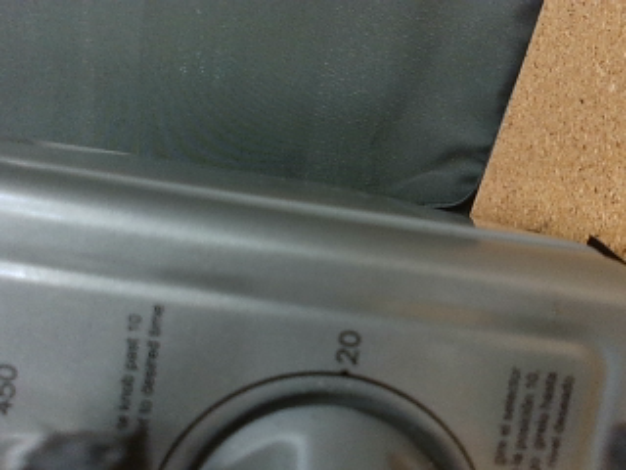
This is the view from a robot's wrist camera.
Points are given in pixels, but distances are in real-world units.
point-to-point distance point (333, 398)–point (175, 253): 2.6 centimetres
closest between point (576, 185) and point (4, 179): point (4, 179)
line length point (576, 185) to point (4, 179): 21.4 centimetres
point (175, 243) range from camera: 7.1 centimetres
